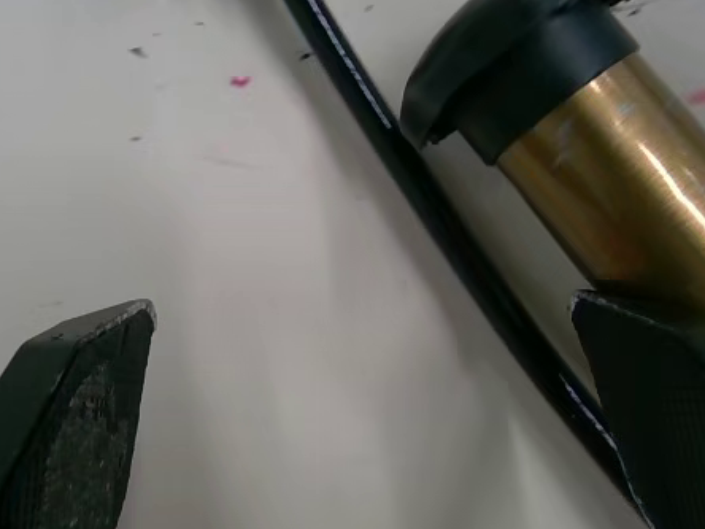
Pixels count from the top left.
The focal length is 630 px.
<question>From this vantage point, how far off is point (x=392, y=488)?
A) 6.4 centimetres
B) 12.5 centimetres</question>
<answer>B</answer>
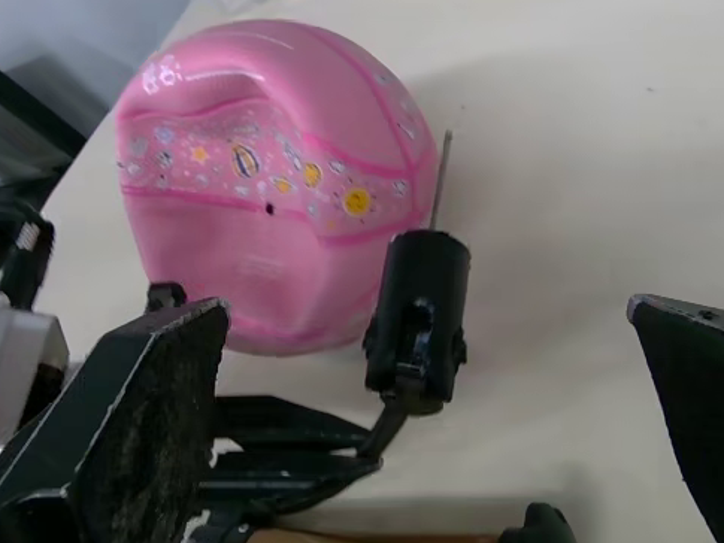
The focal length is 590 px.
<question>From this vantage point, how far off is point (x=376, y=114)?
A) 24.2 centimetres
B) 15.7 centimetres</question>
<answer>A</answer>
